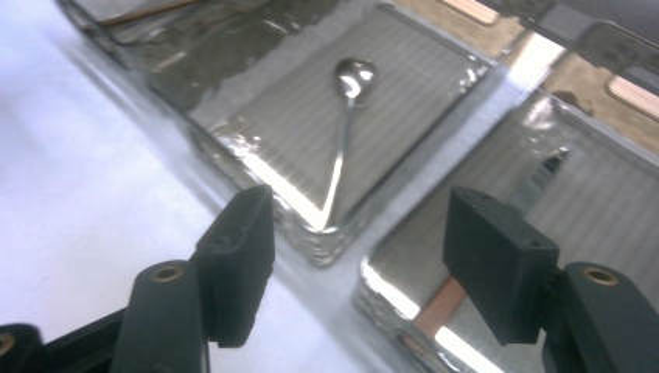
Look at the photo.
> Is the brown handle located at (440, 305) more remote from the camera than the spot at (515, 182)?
no
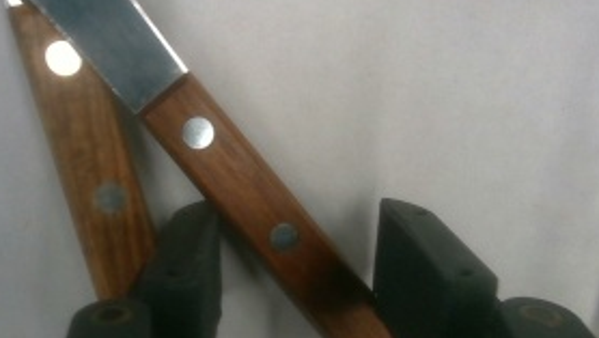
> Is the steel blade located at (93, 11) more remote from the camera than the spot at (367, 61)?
no
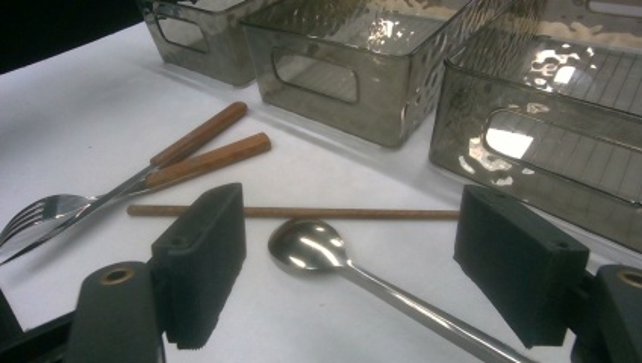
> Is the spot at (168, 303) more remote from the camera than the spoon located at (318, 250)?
no
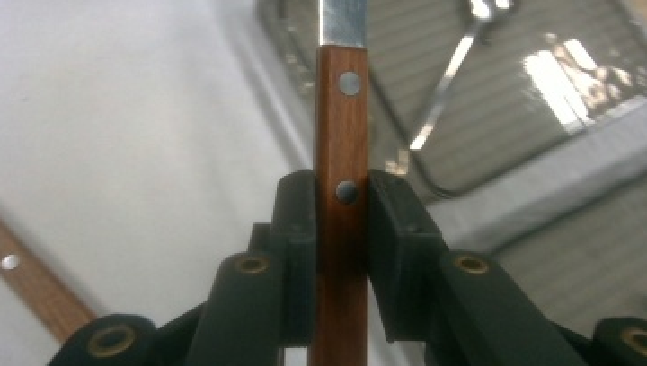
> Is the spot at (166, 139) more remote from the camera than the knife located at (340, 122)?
yes
